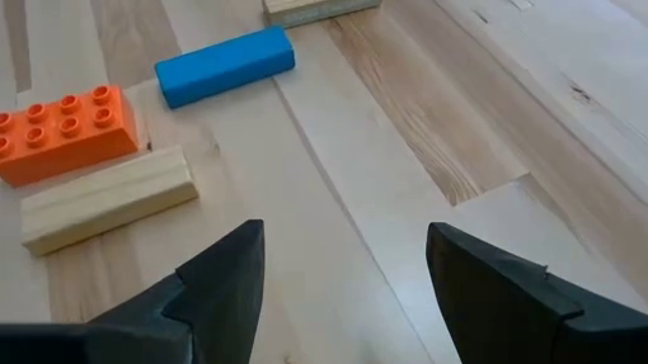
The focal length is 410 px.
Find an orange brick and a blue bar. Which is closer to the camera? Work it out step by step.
Orange brick: pixel (64, 135), depth: about 19.4 cm
Blue bar: pixel (249, 57), depth: about 22.9 cm
Compare the depths: 19.4 < 22.9
Closer to the camera: orange brick
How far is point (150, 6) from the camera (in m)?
0.282
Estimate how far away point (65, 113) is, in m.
0.203
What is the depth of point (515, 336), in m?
0.066
